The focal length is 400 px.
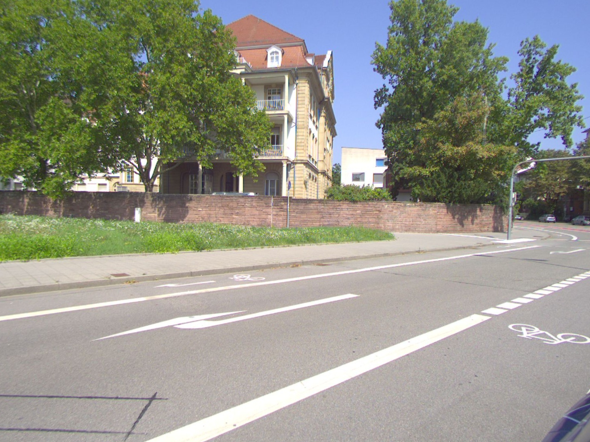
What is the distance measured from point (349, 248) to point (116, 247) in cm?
868

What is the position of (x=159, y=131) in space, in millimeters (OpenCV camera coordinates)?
(-8923, -5676, 25586)

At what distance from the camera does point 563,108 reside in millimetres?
30451

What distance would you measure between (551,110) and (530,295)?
2938cm

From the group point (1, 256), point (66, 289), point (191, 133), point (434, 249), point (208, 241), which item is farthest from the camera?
point (191, 133)

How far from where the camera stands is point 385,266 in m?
12.1

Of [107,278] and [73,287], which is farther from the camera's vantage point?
[107,278]

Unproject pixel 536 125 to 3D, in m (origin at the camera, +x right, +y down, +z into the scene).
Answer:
(18.75, -7.18, 33.36)

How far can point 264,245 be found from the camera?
49.8 feet

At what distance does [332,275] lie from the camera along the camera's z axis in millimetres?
10002

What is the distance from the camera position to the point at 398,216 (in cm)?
3094

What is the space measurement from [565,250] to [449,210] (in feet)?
45.3

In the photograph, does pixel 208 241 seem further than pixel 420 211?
No

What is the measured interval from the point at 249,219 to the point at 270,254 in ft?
55.1

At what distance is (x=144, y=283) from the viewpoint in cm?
804

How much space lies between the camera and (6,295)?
6622 mm

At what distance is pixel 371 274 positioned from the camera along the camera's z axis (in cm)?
1043

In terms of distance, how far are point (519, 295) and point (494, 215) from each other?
1241 inches

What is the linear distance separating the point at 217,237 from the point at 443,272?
8482 millimetres

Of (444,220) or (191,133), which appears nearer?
(191,133)

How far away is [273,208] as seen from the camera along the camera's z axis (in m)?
29.3

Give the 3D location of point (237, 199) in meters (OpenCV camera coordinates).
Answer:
(-4.32, -1.55, 29.44)

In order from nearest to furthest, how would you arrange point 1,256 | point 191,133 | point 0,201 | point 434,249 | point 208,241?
1. point 1,256
2. point 208,241
3. point 434,249
4. point 191,133
5. point 0,201
